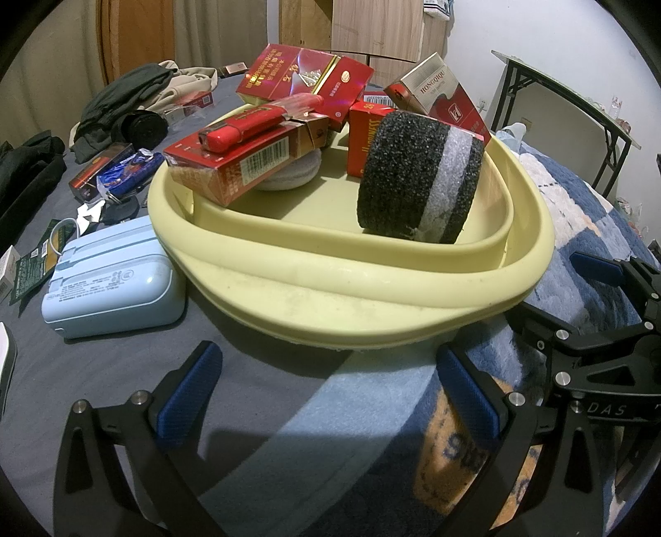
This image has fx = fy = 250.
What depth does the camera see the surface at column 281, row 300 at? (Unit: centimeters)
7.2 centimeters
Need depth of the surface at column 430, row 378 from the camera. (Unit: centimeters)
10.1 centimeters
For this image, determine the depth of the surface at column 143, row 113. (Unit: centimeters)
21.9 centimeters
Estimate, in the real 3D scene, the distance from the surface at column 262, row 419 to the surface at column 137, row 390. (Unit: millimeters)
67 millimeters
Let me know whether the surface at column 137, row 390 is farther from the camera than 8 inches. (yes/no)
No
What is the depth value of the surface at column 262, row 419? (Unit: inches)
3.6 inches
